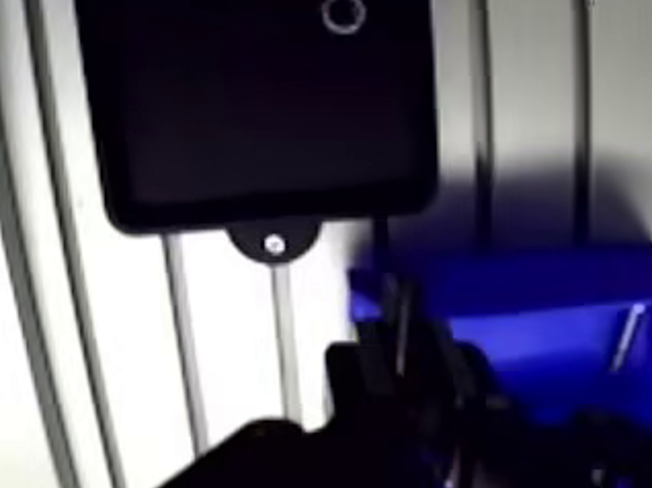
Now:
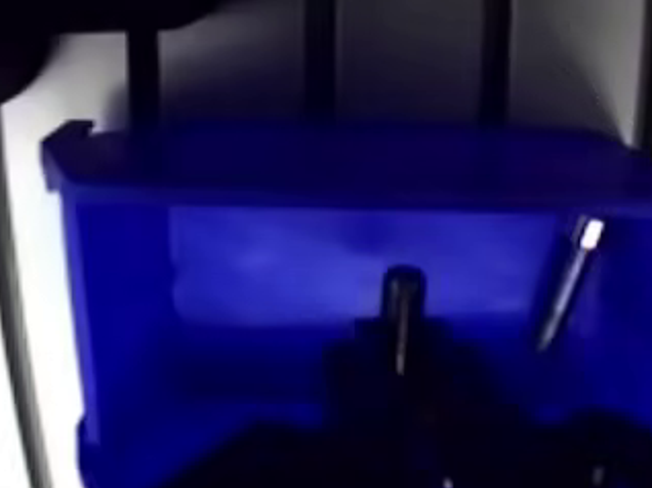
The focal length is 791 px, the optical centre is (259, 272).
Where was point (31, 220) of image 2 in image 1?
[306, 326]
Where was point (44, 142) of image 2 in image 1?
[350, 286]
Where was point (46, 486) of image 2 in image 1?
out of view
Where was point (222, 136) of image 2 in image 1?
[443, 276]
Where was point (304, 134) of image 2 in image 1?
[484, 269]
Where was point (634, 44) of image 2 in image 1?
out of view
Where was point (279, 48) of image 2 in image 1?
[461, 215]
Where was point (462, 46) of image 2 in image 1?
[563, 204]
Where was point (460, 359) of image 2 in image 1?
on the gripper
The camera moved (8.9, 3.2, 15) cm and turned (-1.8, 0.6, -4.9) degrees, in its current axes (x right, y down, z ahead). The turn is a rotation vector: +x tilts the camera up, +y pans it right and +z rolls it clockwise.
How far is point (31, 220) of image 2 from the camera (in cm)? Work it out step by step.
Same point in image 1: (306, 326)
Lens distortion: too large to triangulate
Depth by eye ≈ 23.9 cm
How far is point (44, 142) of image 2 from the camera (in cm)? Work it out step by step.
Same point in image 1: (350, 286)
Lens distortion: too large to triangulate
Depth by eye ≈ 18.9 cm
